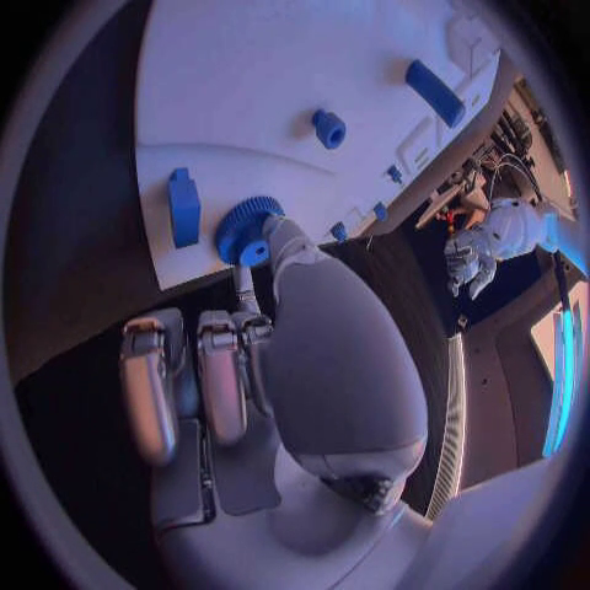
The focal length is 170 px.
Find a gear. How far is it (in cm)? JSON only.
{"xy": [251, 229], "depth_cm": 11.2}
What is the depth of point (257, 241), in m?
0.114
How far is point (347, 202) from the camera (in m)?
0.193
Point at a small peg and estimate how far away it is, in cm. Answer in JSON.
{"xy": [330, 129], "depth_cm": 5.8}
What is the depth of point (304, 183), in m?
0.123
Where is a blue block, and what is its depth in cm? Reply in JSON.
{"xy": [186, 207], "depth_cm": 5.4}
